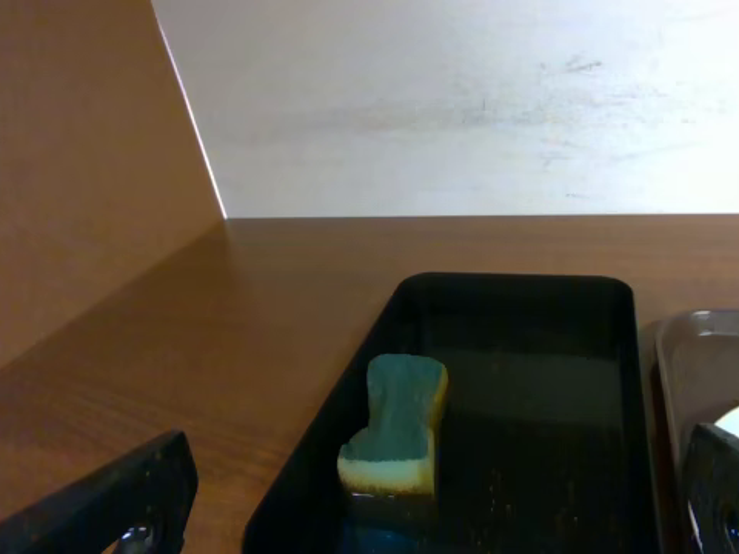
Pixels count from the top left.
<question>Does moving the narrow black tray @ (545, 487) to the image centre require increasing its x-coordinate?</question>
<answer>No</answer>
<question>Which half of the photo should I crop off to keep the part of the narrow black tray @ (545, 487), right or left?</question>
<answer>Left</answer>
